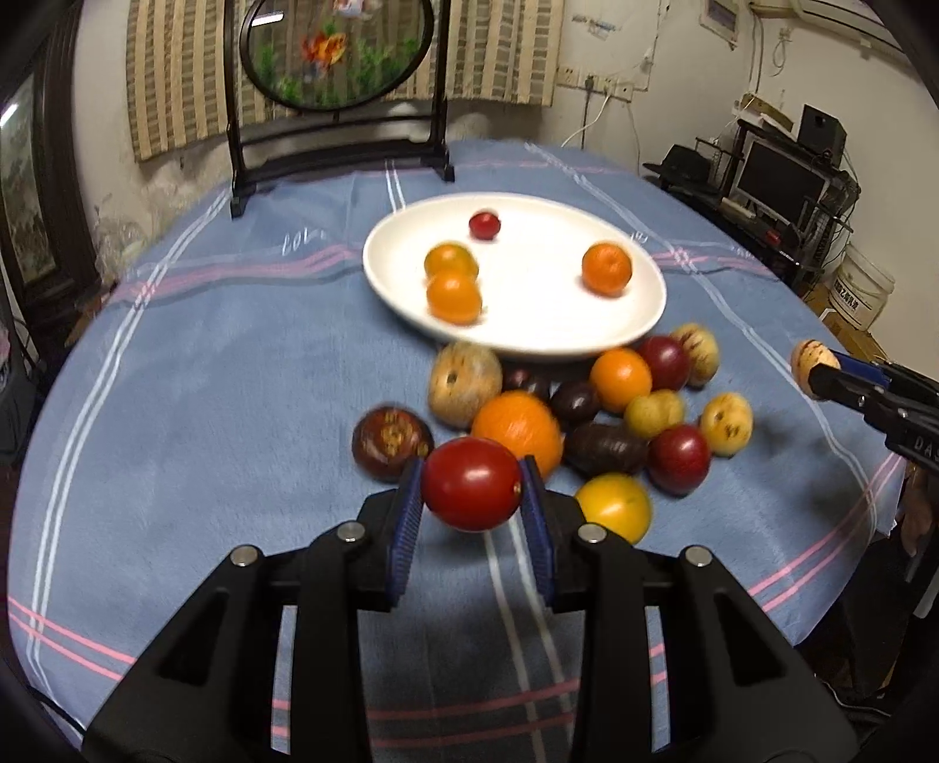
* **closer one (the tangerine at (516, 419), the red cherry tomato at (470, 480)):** red cherry tomato
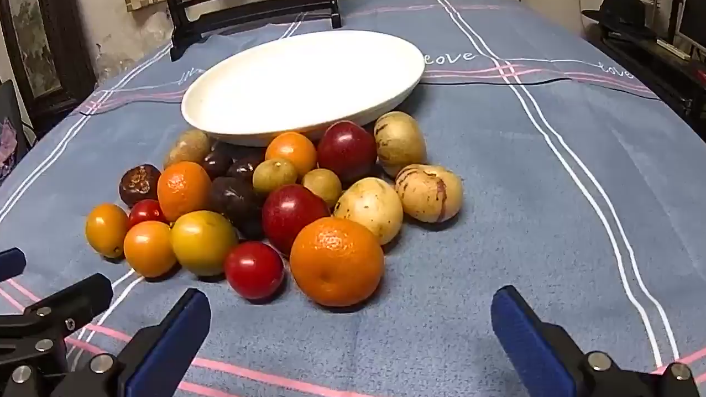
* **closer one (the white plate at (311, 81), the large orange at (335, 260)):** large orange
